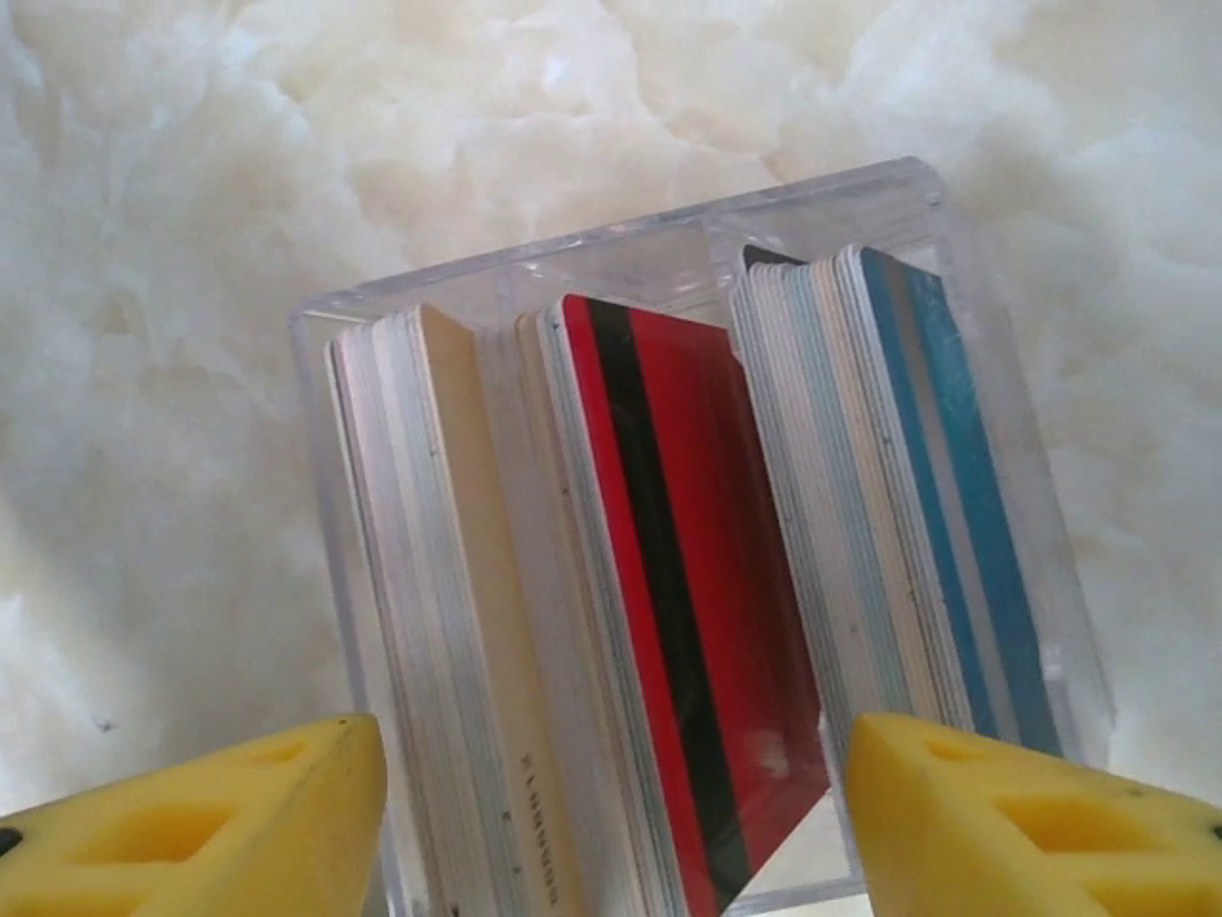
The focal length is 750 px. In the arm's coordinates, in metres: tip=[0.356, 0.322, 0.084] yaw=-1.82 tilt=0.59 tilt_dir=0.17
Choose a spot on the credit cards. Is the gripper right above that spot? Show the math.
Credit cards: at (678, 574)
Where the gripper would land: (621, 745)
Offset right in the picture ≈ 0.006 m
Offset up in the picture ≈ 0.021 m
Picture right, in the arm's axes = (cos(yaw), sin(yaw)) = (cos(-1.82), sin(-1.82)) = (-0.247, -0.969)
Picture up, in the arm's axes = (-sin(yaw), cos(yaw)) = (0.969, -0.247)
Move = offset right * picture right + offset up * picture up = 0.006 * (-0.247, -0.969) + 0.021 * (0.969, -0.247) = (0.019, -0.011) m
Target = tip + move = (0.356, 0.322) + (0.019, -0.011) = (0.375, 0.311) m
Distance to move = sqrt(0.019^2 + (-0.011)^2) = 0.022 m
Lined up (within 0.02 m)? 0.022 >= 0.02, so no
